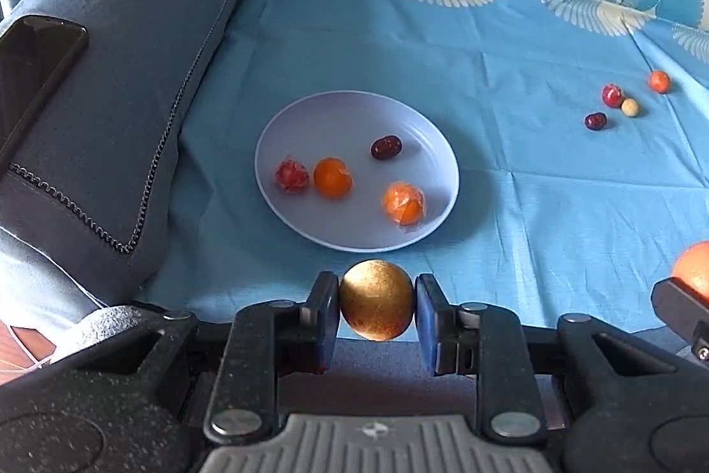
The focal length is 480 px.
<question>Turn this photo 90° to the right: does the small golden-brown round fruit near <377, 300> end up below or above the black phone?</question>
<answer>below</answer>
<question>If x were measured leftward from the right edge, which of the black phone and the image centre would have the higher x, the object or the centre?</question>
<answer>the object</answer>
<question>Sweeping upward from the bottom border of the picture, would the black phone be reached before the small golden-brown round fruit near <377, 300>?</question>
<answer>no</answer>
